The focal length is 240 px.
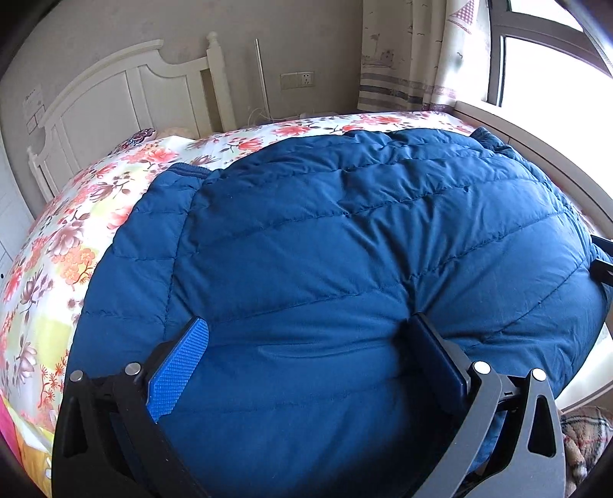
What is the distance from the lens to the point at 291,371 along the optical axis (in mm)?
94

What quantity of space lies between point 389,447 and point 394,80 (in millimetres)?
1086

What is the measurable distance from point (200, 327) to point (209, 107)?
3.937 ft

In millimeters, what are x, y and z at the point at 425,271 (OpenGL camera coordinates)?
(62, -9, -113)

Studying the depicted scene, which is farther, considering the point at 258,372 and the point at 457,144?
the point at 457,144

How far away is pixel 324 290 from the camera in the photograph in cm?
11.2

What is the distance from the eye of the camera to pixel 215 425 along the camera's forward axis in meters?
0.076

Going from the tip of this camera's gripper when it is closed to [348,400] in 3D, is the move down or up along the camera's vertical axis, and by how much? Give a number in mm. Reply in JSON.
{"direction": "down", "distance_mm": 27}

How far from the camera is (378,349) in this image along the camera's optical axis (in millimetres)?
99

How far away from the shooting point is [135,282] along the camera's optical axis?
12.0 centimetres

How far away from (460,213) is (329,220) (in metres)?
0.083

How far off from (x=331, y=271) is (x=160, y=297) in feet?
0.333

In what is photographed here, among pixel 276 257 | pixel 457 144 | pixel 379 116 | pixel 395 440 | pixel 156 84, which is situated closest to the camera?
pixel 395 440

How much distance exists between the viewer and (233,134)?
0.458 meters

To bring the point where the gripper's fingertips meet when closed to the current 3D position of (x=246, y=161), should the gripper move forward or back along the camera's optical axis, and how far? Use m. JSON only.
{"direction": "forward", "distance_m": 0.081}

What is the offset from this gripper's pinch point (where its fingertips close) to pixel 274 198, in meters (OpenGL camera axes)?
(-0.022, 0.071, -0.021)

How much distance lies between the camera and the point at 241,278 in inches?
4.77

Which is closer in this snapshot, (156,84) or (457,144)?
(457,144)

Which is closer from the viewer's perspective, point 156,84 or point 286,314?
point 286,314

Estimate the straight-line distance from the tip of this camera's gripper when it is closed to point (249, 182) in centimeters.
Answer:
11.0

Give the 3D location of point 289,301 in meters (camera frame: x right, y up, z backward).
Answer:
(-0.009, -0.023, -0.111)

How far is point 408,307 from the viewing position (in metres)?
0.108

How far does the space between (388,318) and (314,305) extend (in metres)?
0.036

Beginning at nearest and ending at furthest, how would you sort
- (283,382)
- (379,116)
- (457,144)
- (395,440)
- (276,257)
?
1. (395,440)
2. (283,382)
3. (276,257)
4. (457,144)
5. (379,116)

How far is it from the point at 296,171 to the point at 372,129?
328 mm

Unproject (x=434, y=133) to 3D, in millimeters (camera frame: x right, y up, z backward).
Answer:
(141, 133, -213)

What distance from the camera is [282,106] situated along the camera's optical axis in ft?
3.412
